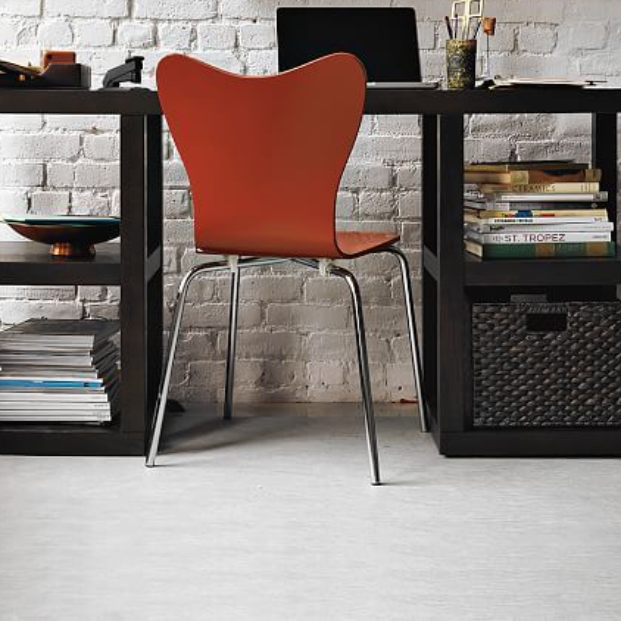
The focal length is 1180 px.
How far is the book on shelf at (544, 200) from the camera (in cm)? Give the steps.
Opposite edges: (464, 201), (606, 200)
Real span: about 33.5 cm
Span in pixels = sqrt((606 - 464)^2 + (201 - 200)^2) = 142 px
Distance = focal length * real span / span in pixels = 1180 * 33.5 / 142 = 278.4 cm
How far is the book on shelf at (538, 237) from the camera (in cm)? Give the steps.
Opposite edges: (464, 238), (610, 238)
Real span: about 34.2 cm
Span in pixels = 610 - 464 = 146 px
Distance = focal length * real span / span in pixels = 1180 * 34.2 / 146 = 276.4 cm
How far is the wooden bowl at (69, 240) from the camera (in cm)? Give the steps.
Opposite edges: (8, 226), (119, 224)
Real span: about 26.6 cm
Span in pixels = sqrt((119 - 8)^2 + (226 - 224)^2) = 111 px
Distance = focal length * real span / span in pixels = 1180 * 26.6 / 111 = 282.8 cm
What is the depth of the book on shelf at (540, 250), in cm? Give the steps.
Opposite edges: (465, 248), (614, 251)
Real span: about 35.0 cm
Span in pixels = sqrt((614 - 465)^2 + (251 - 248)^2) = 149 px
Distance = focal length * real span / span in pixels = 1180 * 35.0 / 149 = 277.2 cm
